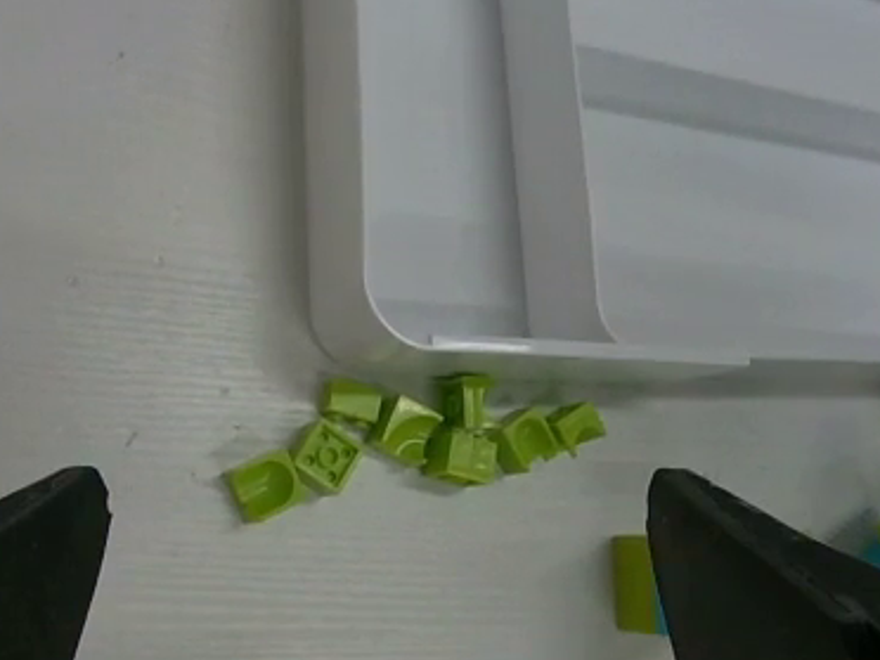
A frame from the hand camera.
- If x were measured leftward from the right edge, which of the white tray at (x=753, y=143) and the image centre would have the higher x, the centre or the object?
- The centre
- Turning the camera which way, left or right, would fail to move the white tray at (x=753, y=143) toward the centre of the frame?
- Left
